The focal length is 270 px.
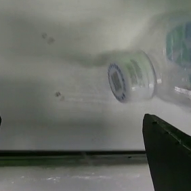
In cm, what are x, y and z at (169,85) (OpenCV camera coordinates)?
(5.2, -0.7, 19.2)

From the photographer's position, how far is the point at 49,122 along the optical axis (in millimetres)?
194

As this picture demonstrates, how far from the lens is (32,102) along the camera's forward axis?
7.22 inches

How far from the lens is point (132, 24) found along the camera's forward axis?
0.634ft

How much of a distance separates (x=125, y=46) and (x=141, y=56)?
40 mm

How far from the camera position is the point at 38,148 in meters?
0.198

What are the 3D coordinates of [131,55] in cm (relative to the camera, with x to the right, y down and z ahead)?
(2.2, -2.4, 16.2)

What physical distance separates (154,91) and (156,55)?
0.173ft

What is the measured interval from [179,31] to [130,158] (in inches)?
4.55

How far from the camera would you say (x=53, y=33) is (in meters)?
0.172

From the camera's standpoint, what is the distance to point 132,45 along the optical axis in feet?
0.654

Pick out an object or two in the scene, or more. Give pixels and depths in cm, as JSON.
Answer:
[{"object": "white cap", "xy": [131, 77], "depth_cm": 15.4}]

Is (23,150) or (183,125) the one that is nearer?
(23,150)

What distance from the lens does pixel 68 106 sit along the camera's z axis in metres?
0.196

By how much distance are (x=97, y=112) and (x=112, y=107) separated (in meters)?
0.013

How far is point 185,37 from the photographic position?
0.573 feet

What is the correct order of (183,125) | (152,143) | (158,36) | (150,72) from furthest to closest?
(183,125) → (158,36) → (150,72) → (152,143)

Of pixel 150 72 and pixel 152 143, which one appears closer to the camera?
pixel 152 143
